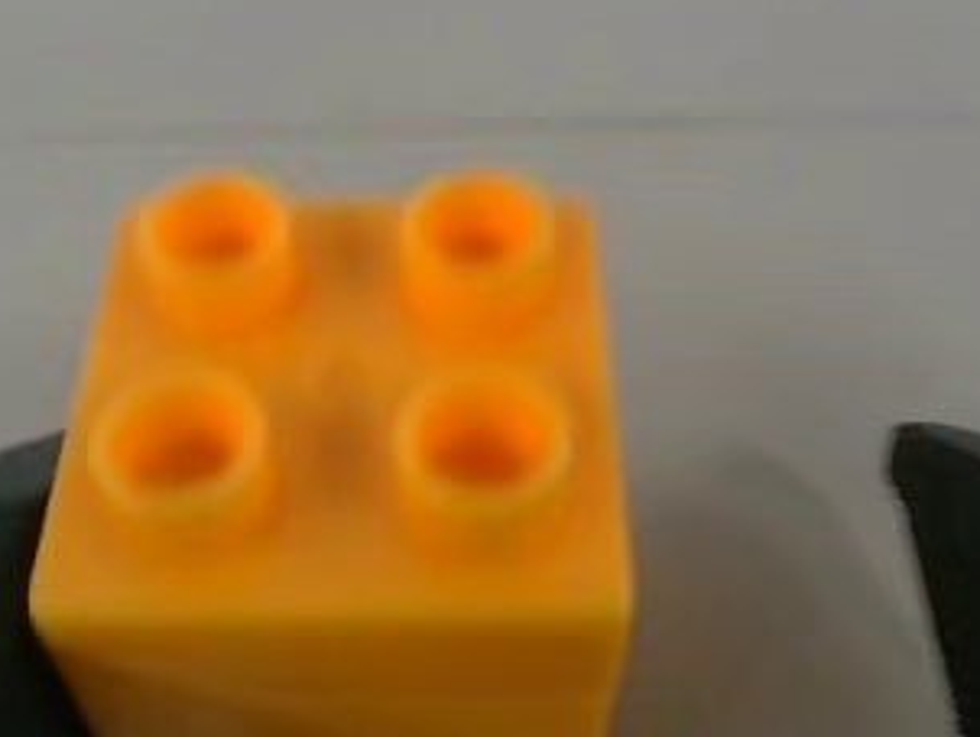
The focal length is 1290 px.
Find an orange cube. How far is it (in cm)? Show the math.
Pixel: (332, 573)
Opposite edges: (47, 519), (624, 519)
Size in the image = 624 - 47 = 577 px
Real size: about 3.2 cm
Depth = focal length * real size / size in the image = 1290 * 3.2 / 577 = 7.2 cm
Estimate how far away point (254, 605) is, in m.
0.067
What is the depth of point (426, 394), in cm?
7.0
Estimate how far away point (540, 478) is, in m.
0.067
